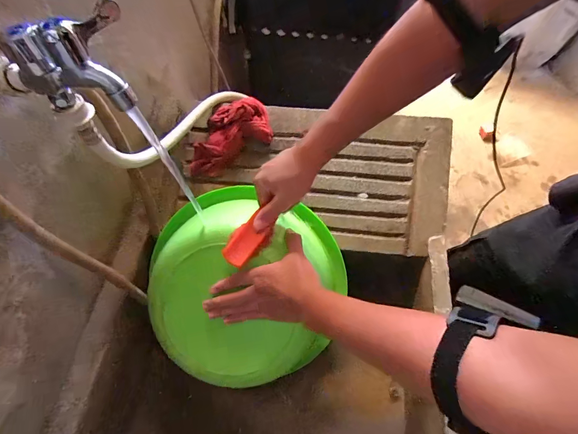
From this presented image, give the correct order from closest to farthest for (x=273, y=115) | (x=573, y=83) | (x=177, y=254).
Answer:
(x=177, y=254) → (x=273, y=115) → (x=573, y=83)

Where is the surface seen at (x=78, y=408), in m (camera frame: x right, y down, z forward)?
(-0.338, 0.308, 0.516)

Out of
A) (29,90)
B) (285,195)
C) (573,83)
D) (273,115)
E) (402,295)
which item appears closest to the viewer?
(29,90)

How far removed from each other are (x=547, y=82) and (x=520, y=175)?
564mm

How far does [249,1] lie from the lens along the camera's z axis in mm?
963

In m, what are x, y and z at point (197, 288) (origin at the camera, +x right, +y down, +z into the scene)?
(-0.144, 0.112, 0.509)

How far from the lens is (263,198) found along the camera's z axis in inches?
18.85

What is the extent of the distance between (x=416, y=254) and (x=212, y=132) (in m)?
0.458

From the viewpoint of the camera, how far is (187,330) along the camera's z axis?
0.510 meters

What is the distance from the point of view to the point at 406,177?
630 mm

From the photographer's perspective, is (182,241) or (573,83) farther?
(573,83)

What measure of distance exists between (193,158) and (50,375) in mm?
432

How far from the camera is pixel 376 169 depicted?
63.5cm

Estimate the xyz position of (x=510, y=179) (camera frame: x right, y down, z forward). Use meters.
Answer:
(1.032, -0.176, 1.536)

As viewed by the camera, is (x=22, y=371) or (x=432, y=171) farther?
(x=432, y=171)

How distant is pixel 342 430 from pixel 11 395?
1.804ft

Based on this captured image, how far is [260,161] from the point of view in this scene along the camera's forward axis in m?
0.652

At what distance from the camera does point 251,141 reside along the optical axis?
637 mm

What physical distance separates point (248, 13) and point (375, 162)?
68.3 centimetres

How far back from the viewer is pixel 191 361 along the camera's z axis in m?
0.509

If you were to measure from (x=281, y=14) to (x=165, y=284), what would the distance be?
880 millimetres

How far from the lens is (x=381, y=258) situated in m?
0.617
